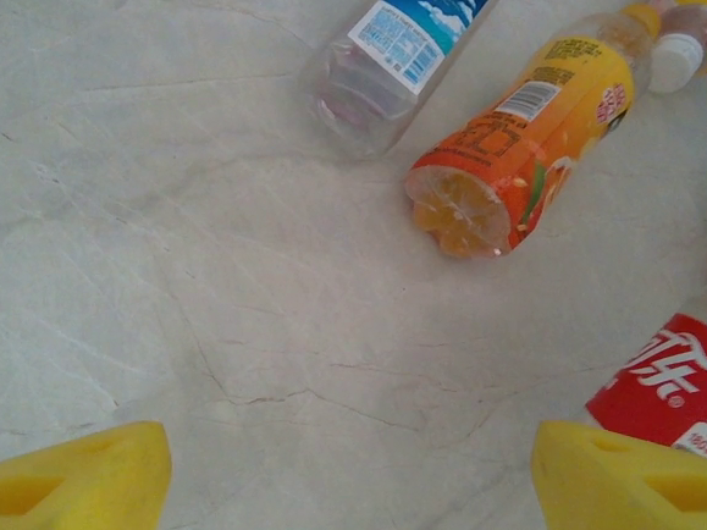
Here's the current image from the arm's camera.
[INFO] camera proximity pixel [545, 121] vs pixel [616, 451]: Pixel [616, 451]
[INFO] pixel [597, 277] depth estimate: 0.293 meters
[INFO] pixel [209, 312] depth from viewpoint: 0.217 meters
